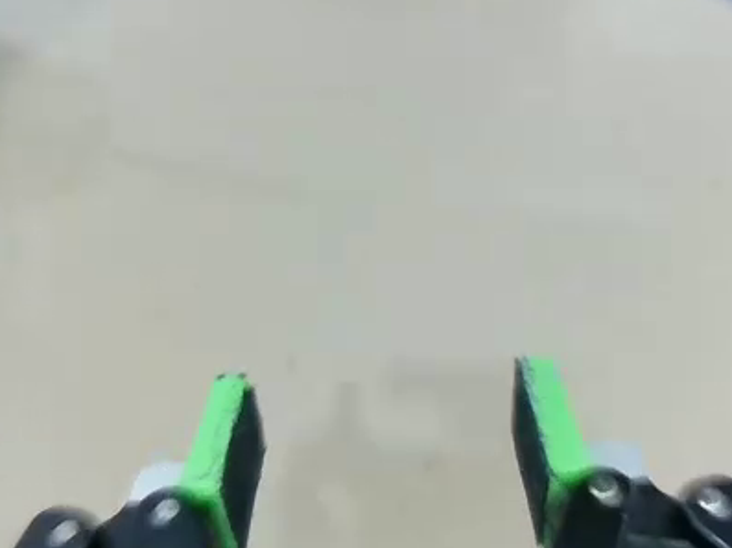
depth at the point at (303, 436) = 29.4 centimetres
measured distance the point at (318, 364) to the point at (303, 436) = 3.3 centimetres
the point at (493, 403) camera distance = 29.3 centimetres
